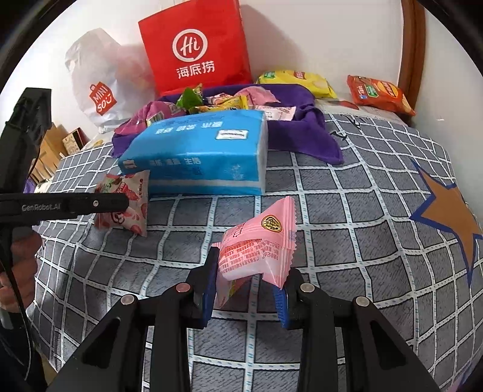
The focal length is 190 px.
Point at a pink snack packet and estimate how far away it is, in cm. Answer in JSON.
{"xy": [260, 245], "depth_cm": 8.6}
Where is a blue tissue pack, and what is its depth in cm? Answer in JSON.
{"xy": [212, 153], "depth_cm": 14.4}
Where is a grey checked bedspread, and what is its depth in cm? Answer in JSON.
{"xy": [359, 244], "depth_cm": 13.4}
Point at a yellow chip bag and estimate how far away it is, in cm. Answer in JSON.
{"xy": [312, 82], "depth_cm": 33.5}
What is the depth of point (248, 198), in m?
0.179
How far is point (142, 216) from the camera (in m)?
0.162
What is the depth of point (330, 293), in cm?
11.1
